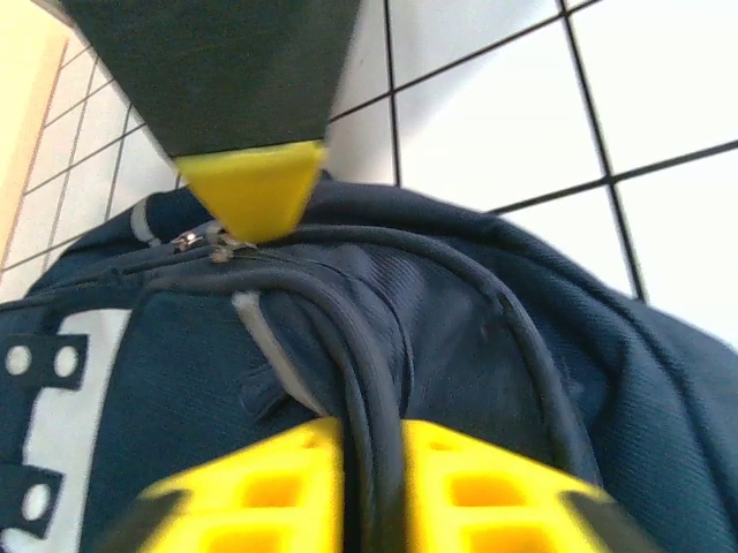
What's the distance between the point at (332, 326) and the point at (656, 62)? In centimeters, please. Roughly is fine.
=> 20
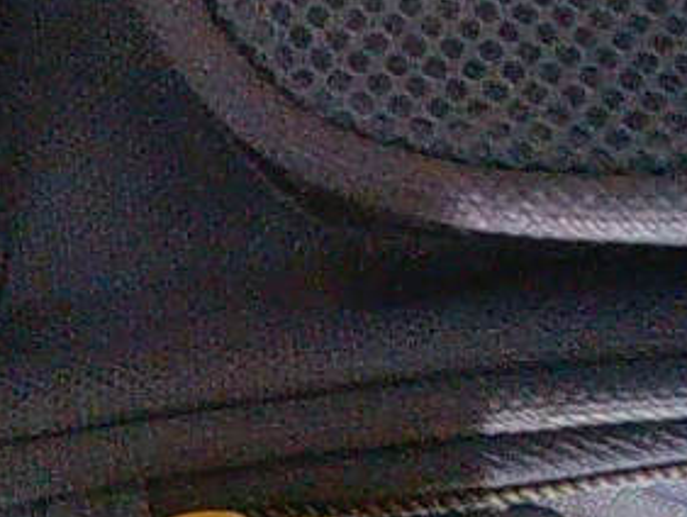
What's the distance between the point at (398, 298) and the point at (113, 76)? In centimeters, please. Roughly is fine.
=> 3
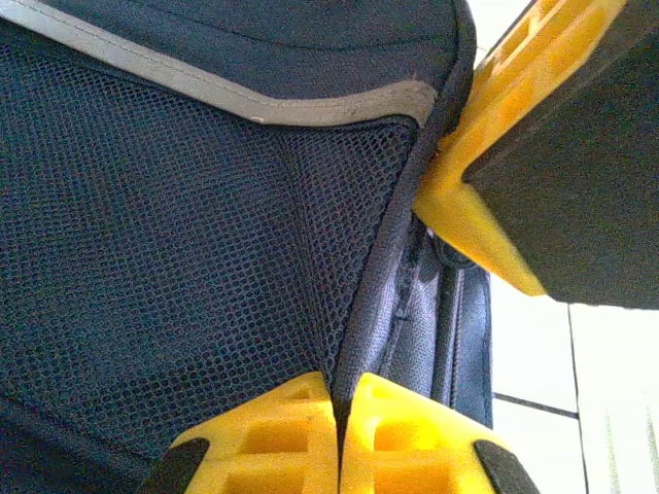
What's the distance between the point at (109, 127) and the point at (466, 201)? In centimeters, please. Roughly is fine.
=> 11
